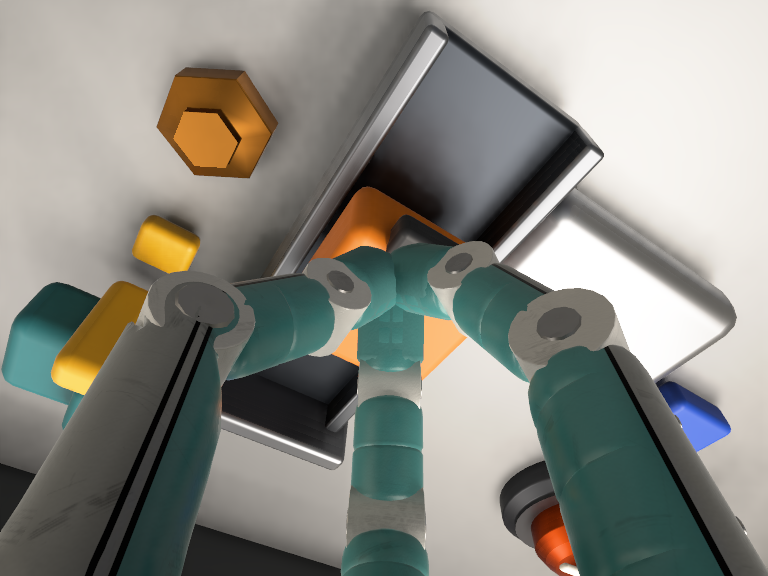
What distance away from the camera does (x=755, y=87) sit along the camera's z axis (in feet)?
0.926

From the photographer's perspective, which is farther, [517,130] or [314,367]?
[314,367]

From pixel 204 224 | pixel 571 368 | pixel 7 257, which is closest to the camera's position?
pixel 571 368

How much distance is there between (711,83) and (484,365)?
0.254 m

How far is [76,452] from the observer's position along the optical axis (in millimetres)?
57

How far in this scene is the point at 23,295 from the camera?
1.293 ft

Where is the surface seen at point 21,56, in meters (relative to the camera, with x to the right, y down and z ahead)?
(-0.208, -0.133, 0.284)

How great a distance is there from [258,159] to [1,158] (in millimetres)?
176

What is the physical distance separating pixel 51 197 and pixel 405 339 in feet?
1.062

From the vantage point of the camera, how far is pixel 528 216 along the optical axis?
0.270 meters

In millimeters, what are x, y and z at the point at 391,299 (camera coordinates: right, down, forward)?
(2, 3, 124)

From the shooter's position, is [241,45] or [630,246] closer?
[241,45]

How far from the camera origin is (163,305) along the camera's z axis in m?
0.077

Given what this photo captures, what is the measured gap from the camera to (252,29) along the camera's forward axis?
0.272m

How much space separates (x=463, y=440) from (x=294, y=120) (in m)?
0.344

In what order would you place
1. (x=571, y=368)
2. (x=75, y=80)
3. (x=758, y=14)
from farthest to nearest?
(x=75, y=80) > (x=758, y=14) > (x=571, y=368)

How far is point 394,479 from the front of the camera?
0.378ft

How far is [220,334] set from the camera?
3.11 inches

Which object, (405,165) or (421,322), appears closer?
(421,322)

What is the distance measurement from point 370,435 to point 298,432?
0.269 m

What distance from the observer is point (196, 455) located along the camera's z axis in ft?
0.210

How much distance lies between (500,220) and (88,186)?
0.272 m

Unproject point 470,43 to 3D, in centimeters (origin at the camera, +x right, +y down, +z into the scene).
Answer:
(4.3, -12.1, 24.6)
